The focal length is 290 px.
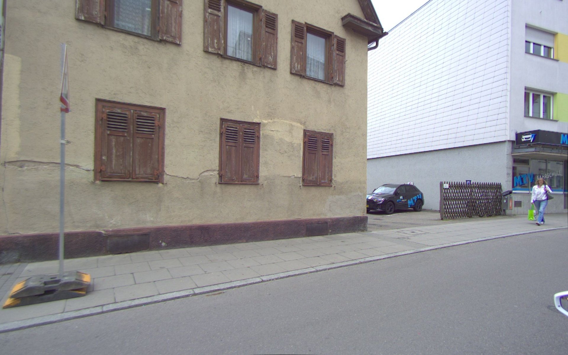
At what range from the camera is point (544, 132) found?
44.1ft

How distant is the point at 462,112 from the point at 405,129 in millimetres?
4436

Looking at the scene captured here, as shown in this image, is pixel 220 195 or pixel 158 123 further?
pixel 220 195

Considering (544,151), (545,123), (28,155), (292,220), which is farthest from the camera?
(545,123)

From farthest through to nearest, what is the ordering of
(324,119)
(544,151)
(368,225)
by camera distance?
(544,151), (368,225), (324,119)

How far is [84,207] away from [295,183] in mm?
4527

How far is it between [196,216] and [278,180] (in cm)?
213

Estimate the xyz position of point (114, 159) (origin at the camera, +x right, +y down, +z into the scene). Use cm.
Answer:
(-323, -36, 548)

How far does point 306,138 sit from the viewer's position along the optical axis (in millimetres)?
7614

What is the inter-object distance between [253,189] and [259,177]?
32 cm

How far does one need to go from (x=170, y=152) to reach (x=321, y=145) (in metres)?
3.87

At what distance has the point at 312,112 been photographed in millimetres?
7797

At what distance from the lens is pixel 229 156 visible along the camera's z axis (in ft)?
21.7

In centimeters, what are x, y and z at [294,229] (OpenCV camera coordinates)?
(21, 121, 743)

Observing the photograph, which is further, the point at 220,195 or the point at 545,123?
the point at 545,123

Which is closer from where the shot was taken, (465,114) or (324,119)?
(324,119)

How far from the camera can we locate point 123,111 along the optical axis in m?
5.53

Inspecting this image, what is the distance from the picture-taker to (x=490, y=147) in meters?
14.6

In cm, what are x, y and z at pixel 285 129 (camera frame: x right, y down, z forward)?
(-1, -121, 731)

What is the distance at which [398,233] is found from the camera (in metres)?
8.28

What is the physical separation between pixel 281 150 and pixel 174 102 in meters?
2.67

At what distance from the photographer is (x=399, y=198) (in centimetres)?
1651

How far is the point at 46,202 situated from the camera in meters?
4.98
